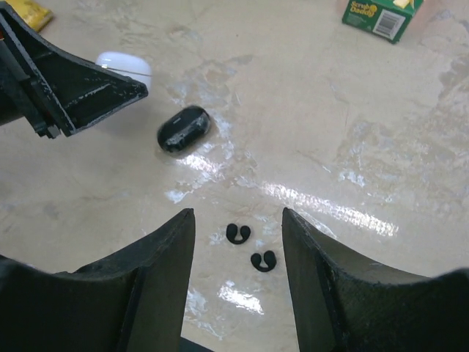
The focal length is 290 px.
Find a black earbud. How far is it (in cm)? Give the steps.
Position in the image: (269, 256)
Edges: (252, 264), (276, 259)
Span in the image = sqrt((276 - 252)^2 + (264 - 259)^2) = 25 px
True span ≈ 2.7 cm
Depth = focal length * true span / span in the image = 290 * 2.7 / 25 = 31.3 cm
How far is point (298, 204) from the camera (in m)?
0.322
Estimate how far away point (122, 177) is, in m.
0.352
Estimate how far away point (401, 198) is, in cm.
31.0
